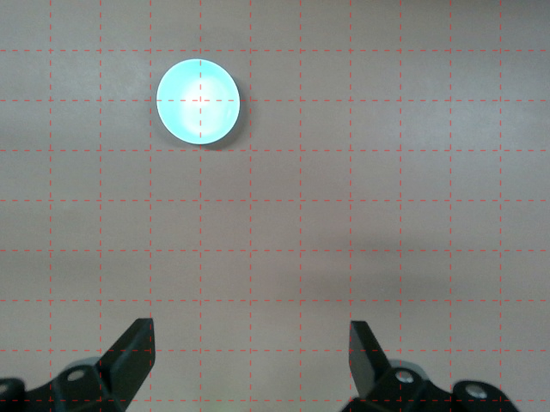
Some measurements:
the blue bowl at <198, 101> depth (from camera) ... 20.4 inches.
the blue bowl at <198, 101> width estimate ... 4.9 inches.
